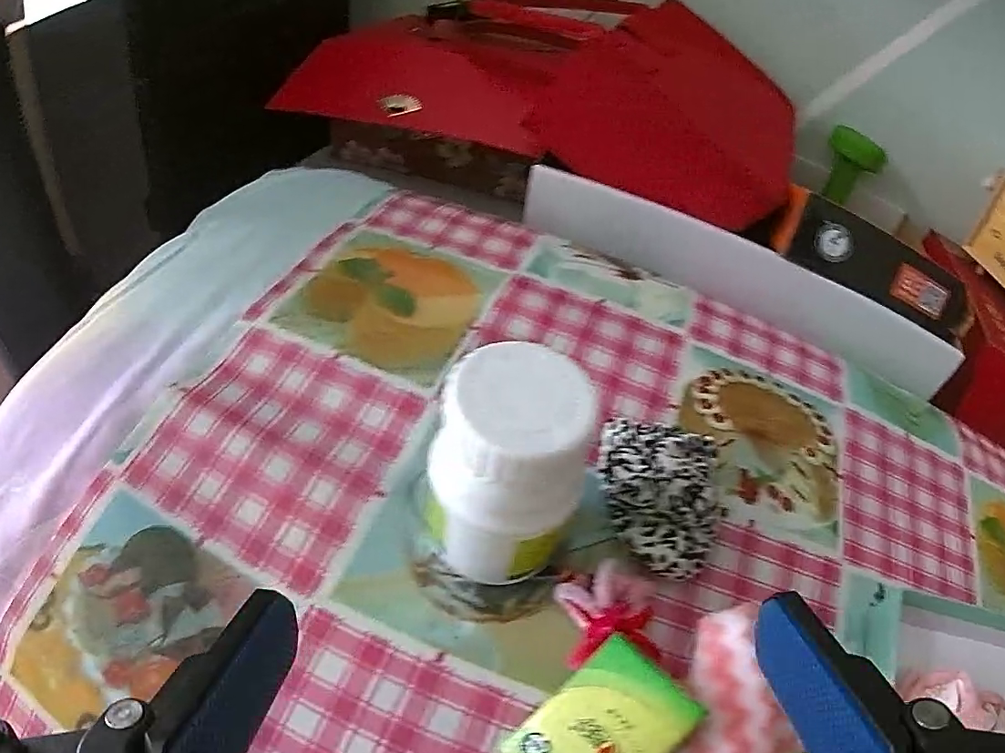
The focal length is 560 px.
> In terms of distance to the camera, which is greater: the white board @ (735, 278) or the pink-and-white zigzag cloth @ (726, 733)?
white board
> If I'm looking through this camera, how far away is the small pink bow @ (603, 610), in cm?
22
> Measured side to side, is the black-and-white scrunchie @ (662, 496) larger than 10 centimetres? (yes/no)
no
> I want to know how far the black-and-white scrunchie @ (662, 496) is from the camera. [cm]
24
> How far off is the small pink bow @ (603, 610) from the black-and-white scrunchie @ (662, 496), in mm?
56
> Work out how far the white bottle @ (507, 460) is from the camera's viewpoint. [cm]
17
